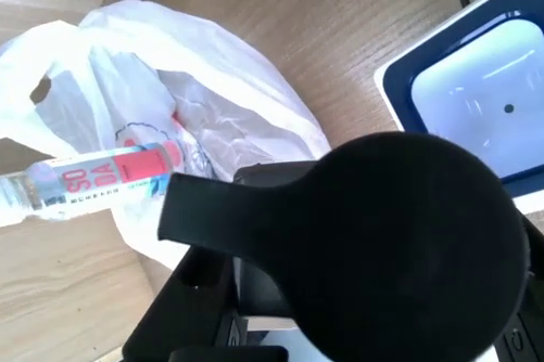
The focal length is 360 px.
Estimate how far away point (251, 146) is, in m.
0.366
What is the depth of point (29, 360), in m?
0.493
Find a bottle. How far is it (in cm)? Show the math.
Position in the image: (64, 189)
Opposite edges: (78, 156), (87, 212)
Apparent span = sqrt((87 - 78)^2 + (212 - 156)^2) = 57 px
Physical span ≈ 5.5 cm
Distance from the camera = focal length * physical span / apparent span = 360 * 5.5 / 57 = 34.7 cm
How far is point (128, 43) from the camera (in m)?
0.302
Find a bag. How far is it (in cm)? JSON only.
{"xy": [159, 79], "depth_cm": 42.5}
